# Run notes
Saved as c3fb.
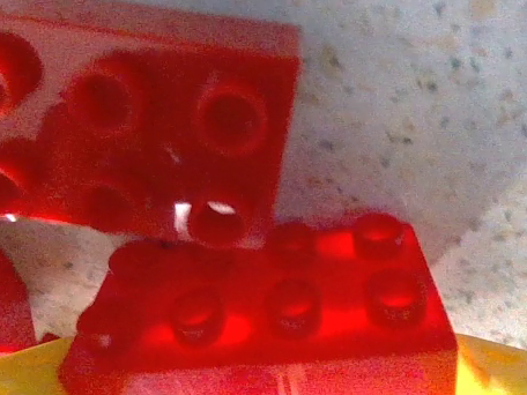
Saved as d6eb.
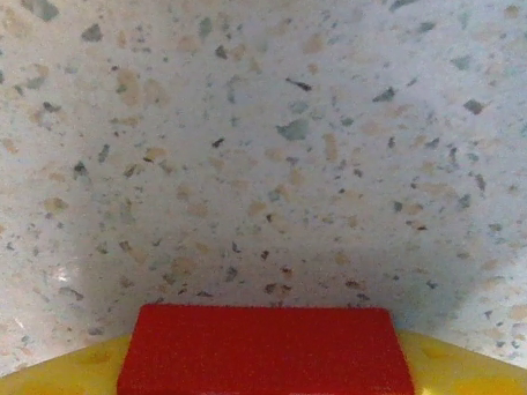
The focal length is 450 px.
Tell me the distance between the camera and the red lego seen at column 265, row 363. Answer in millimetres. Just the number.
76
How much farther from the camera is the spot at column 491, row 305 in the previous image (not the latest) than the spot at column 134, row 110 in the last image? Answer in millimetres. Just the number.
34
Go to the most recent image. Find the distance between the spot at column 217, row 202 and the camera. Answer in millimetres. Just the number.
77
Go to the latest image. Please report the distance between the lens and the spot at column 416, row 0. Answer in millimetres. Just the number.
61
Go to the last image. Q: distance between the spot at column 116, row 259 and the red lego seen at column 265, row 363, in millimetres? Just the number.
33
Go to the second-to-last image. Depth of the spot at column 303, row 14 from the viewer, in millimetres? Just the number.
71
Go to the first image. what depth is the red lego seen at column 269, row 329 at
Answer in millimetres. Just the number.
73
